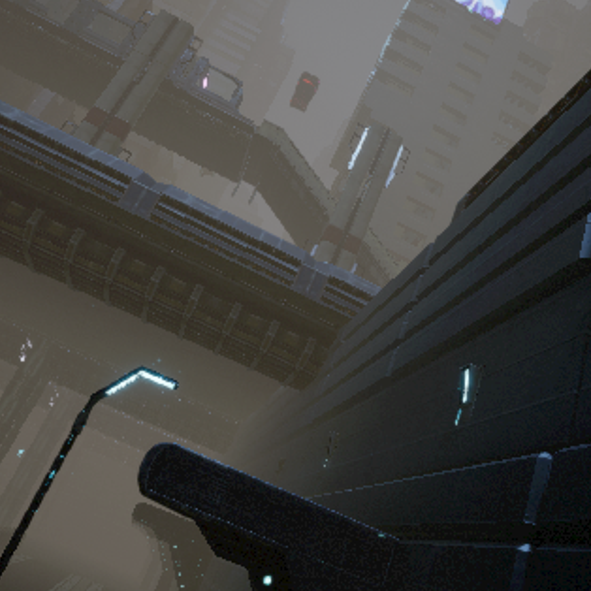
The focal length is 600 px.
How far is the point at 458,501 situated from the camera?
7.09 metres

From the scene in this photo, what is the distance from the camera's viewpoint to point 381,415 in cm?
1225

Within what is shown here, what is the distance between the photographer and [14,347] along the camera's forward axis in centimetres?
3670

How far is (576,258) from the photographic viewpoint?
709 centimetres

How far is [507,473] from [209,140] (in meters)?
34.8

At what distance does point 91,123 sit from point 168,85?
6.31 metres

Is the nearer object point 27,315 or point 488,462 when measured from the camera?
point 488,462

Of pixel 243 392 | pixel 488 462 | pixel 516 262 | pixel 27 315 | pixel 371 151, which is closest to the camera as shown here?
pixel 488 462

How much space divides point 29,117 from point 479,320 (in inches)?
664

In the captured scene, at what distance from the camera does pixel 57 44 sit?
36564mm

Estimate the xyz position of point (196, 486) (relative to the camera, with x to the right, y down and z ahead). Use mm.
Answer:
(-1258, 2478, 7722)

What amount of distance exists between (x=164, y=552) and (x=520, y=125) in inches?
2066

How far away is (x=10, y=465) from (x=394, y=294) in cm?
6670

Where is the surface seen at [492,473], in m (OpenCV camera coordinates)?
(2.24, 2.03, 6.66)

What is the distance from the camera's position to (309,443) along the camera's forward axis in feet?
57.6

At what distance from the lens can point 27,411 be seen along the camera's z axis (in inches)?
1506

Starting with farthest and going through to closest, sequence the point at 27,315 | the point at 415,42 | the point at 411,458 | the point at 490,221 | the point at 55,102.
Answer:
the point at 415,42
the point at 55,102
the point at 27,315
the point at 490,221
the point at 411,458

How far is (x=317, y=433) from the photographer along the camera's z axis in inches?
673

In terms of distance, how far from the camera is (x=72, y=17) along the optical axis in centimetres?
3695

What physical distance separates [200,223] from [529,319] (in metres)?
13.5

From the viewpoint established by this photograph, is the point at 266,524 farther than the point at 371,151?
No

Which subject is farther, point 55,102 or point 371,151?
point 55,102

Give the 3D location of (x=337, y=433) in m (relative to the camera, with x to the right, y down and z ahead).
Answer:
(1.07, 3.44, 14.67)
